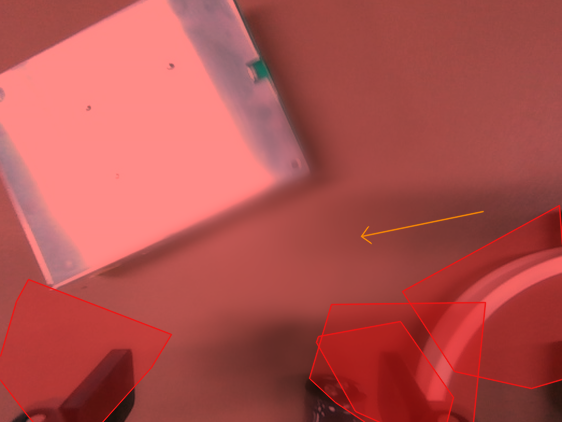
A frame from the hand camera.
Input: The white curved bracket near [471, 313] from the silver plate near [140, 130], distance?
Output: Somewhere around 16.8 centimetres.
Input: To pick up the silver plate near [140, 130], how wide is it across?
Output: roughly 13.0 centimetres
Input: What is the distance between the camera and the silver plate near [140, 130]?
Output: 18.3 centimetres from the camera.
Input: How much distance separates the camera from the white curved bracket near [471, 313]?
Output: 18.5 centimetres from the camera.
